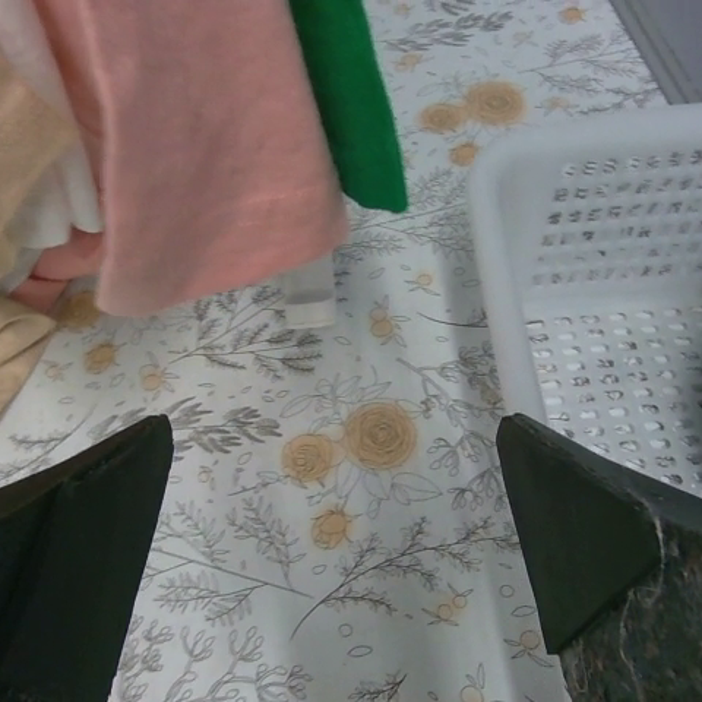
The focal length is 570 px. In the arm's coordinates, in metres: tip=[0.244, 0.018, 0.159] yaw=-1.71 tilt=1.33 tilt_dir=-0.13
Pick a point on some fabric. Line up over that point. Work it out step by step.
Fabric: pixel (335, 35)
Going straight down, the gripper lands at: (363, 532)
Error right in the picture ≈ 0.003 m
Error up in the picture ≈ 0.090 m
Picture right, in the arm's axes = (cos(yaw), sin(yaw)) = (cos(-1.71), sin(-1.71)) = (-0.139, -0.990)
Picture up, in the arm's axes = (-sin(yaw), cos(yaw)) = (0.990, -0.139)
Move = error right * picture right + error up * picture up = 0.003 * (-0.139, -0.990) + 0.090 * (0.990, -0.139) = (0.089, -0.015) m
New position = tip + move = (0.244, 0.018) + (0.089, -0.015) = (0.333, 0.003) m
Distance to move = sqrt(0.089^2 + (-0.015)^2) = 0.090 m
Lined up already (within 0.02 m)? 0.090 >= 0.02, so no
